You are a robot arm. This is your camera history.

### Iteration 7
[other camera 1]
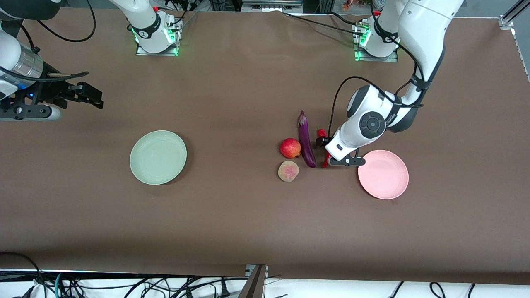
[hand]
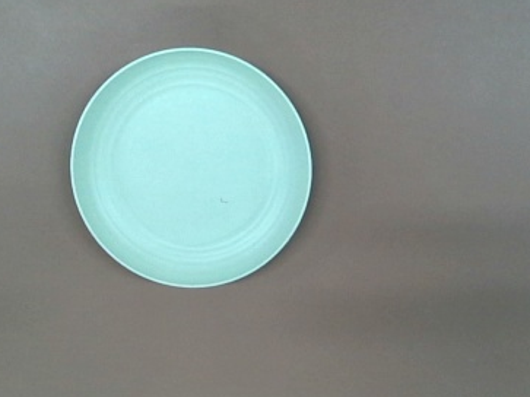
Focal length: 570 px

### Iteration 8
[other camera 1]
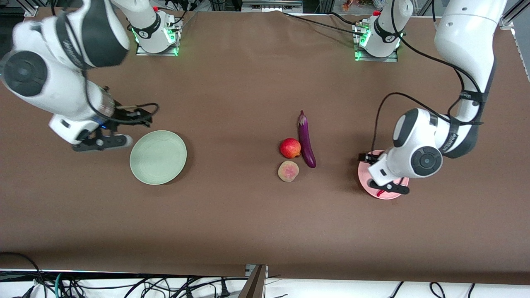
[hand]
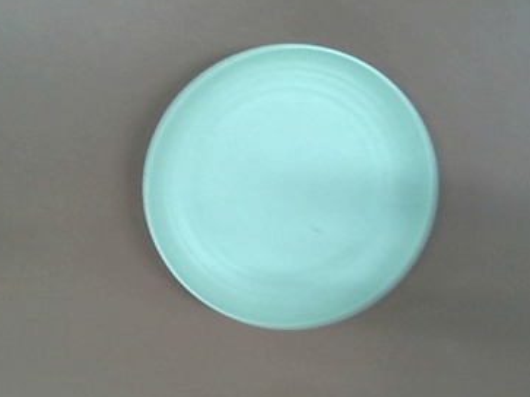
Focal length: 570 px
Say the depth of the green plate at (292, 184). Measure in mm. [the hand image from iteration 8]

457

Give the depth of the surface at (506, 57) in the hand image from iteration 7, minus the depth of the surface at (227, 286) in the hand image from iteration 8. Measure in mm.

74

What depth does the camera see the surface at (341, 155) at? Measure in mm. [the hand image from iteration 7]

555

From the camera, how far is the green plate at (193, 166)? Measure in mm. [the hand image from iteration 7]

548

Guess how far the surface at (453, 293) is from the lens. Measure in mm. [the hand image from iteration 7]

585

